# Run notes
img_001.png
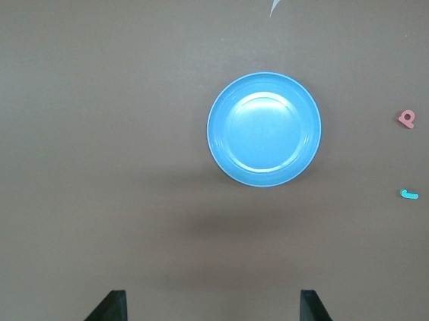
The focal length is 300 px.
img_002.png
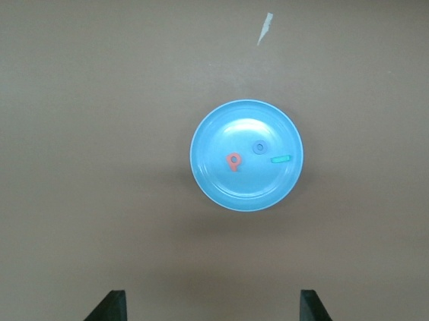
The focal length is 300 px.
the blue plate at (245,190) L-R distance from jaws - Right: 3 centimetres.
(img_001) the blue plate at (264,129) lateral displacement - Right: 7 centimetres.
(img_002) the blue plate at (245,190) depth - 54 centimetres.
